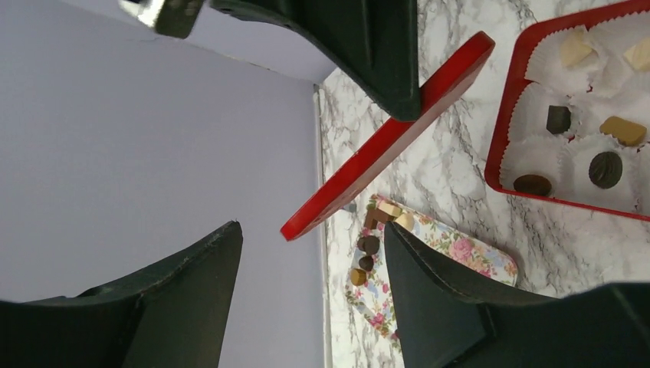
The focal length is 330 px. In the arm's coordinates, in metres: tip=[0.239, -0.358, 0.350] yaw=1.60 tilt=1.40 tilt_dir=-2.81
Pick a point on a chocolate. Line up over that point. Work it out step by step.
Chocolate: pixel (605, 166)
Going straight down, the gripper lands at: (624, 269)
Gap right in the picture ~ 0.016 m (measured parallel to the ground, though from here the point appears left of the landing spot)
Gap up in the picture ~ 0.094 m
Picture right, in the arm's axes = (cos(yaw), sin(yaw)) = (cos(1.60), sin(1.60)) = (-0.029, 1.000)
Picture up, in the arm's axes = (-sin(yaw), cos(yaw)) = (-1.000, -0.029)
Move = gap right * picture right + gap up * picture up = 0.016 * (-0.029, 1.000) + 0.094 * (-1.000, -0.029) = (-0.094, 0.013) m
Target = tip + move = (0.239, -0.358) + (-0.094, 0.013) = (0.145, -0.345) m
Length of the move = sqrt((-0.094)**2 + 0.013**2) = 0.095 m
Lined up before the move (within 0.02 m)? 0.095 >= 0.02, so no
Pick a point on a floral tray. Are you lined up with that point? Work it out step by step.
Floral tray: pixel (466, 249)
Going straight down, the gripper lands at: (624, 269)
Gap right in the picture ~ -0.161 m
Gap up in the picture ~ 0.043 m
Picture right, in the arm's axes = (cos(yaw), sin(yaw)) = (cos(1.60), sin(1.60)) = (-0.029, 1.000)
Picture up, in the arm's axes = (-sin(yaw), cos(yaw)) = (-1.000, -0.029)
Move = gap right * picture right + gap up * picture up = -0.161 * (-0.029, 1.000) + 0.043 * (-1.000, -0.029) = (-0.038, -0.162) m
Target = tip + move = (0.239, -0.358) + (-0.038, -0.162) = (0.201, -0.520) m
Length of the move = sqrt((-0.038)**2 + (-0.162)**2) = 0.166 m
Lined up (within 0.02 m)? 0.166 >= 0.02, so no
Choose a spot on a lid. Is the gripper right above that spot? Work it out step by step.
Lid: pixel (452, 78)
Going straight down, the gripper lands at: (624, 269)
Gap right in the picture ~ 0.036 m (measured parallel to the ground, though from here the point appears left of the landing spot)
Gap up in the picture ~ 0.084 m
Picture right, in the arm's axes = (cos(yaw), sin(yaw)) = (cos(1.60), sin(1.60)) = (-0.029, 1.000)
Picture up, in the arm's axes = (-sin(yaw), cos(yaw)) = (-1.000, -0.029)
Move = gap right * picture right + gap up * picture up = 0.036 * (-0.029, 1.000) + 0.084 * (-1.000, -0.029) = (-0.085, 0.034) m
Target = tip + move = (0.239, -0.358) + (-0.085, 0.034) = (0.154, -0.324) m
Length of the move = sqrt((-0.085)**2 + 0.034**2) = 0.092 m
Lined up (within 0.02 m)? 0.092 >= 0.02, so no
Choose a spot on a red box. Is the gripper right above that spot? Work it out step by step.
Red box: pixel (588, 18)
Going straight down, the gripper lands at: (624, 269)
Gap right in the picture ~ 0.049 m (measured parallel to the ground, though from here the point appears left of the landing spot)
Gap up in the picture ~ 0.234 m
Picture right, in the arm's axes = (cos(yaw), sin(yaw)) = (cos(1.60), sin(1.60)) = (-0.029, 1.000)
Picture up, in the arm's axes = (-sin(yaw), cos(yaw)) = (-1.000, -0.029)
Move = gap right * picture right + gap up * picture up = 0.049 * (-0.029, 1.000) + 0.234 * (-1.000, -0.029) = (-0.235, 0.042) m
Target = tip + move = (0.239, -0.358) + (-0.235, 0.042) = (0.004, -0.316) m
Length of the move = sqrt((-0.235)**2 + 0.042**2) = 0.239 m
Lined up (within 0.02 m)? 0.239 >= 0.02, so no
